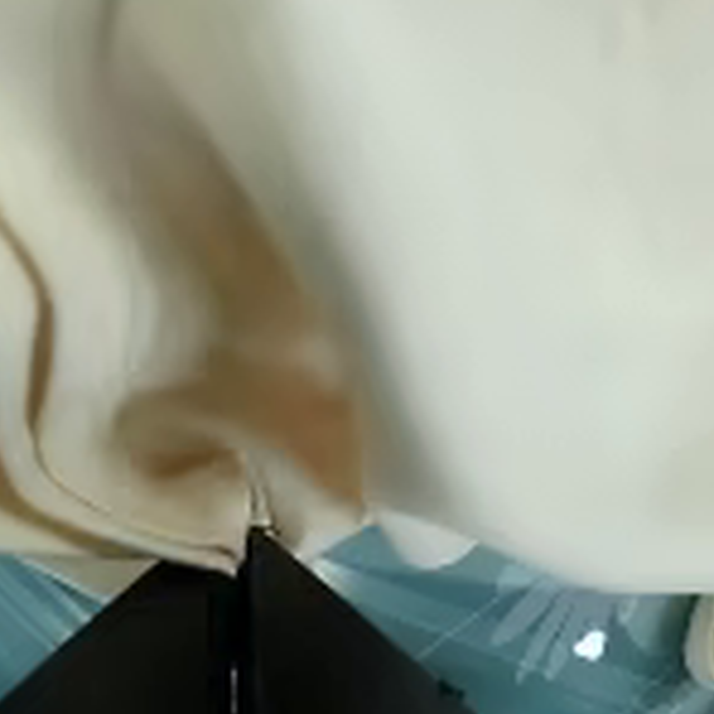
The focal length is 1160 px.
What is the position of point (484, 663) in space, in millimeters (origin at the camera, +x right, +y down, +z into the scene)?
(34, 82, 311)

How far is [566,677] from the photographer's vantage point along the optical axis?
14.07 inches

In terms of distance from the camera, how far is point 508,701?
0.334m

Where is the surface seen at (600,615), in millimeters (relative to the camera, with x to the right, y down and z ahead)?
(73, 78, 354)

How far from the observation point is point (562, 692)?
0.358 metres

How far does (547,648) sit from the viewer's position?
13.31 inches

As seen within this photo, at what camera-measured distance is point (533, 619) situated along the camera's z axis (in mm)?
322

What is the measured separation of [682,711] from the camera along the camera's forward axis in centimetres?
45.0

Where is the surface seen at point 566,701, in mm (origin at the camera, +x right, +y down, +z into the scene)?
(65, 107, 365)

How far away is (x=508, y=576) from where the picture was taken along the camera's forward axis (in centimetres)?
30.0

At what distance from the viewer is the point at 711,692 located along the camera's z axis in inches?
18.31

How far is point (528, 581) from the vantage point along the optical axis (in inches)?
12.19
